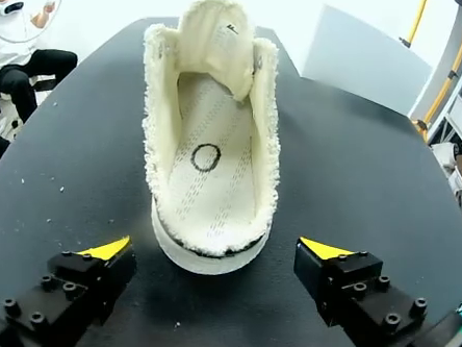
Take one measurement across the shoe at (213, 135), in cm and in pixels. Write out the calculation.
True span ≈ 7.4 cm
Edge pixels: (145, 137), (277, 135)
Apparent span = √((277 − 145)² + (137 − 135)²) = 132 px
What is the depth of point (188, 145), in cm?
18.0
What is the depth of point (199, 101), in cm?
22.7
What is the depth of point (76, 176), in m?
0.16
